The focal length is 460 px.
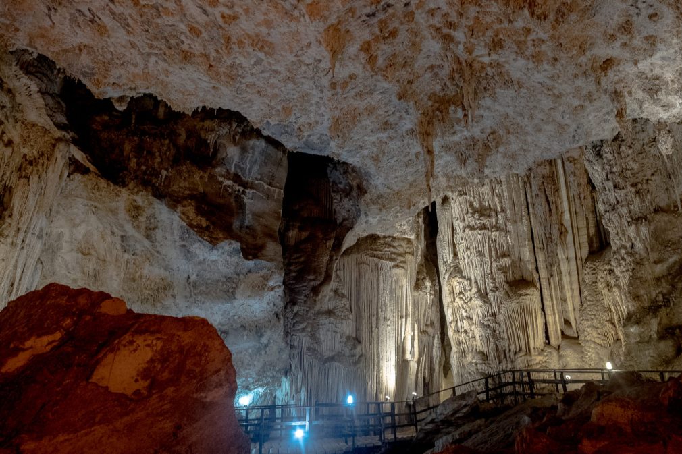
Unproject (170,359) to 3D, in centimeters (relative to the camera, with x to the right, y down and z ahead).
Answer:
(-145, 113, 392)

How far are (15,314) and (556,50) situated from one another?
7.38m

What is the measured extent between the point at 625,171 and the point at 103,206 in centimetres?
1039

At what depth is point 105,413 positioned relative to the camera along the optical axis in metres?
3.51

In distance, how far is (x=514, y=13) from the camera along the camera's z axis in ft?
19.2

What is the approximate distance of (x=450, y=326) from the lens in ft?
41.2

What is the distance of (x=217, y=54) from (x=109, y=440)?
4.92 meters

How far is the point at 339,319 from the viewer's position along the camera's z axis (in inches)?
519

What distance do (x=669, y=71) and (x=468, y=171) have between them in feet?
14.0

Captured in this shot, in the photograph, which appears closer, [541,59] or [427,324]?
[541,59]

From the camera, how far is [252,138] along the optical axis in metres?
8.82

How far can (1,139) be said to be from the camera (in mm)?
6348

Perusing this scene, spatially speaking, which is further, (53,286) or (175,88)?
(175,88)

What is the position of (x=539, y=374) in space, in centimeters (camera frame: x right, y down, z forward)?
(440, 329, 1021)

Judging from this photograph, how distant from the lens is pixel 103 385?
12.0 ft

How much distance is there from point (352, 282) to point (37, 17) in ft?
33.1

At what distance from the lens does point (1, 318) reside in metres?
4.23

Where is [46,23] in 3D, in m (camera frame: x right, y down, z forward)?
(-3.72, -2.58, 5.81)

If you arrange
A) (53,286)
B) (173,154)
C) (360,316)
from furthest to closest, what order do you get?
(360,316)
(173,154)
(53,286)

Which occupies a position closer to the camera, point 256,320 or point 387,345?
point 256,320

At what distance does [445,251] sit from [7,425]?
11.3 metres

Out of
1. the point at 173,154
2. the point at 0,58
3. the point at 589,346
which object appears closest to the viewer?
the point at 0,58

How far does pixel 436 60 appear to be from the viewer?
689cm
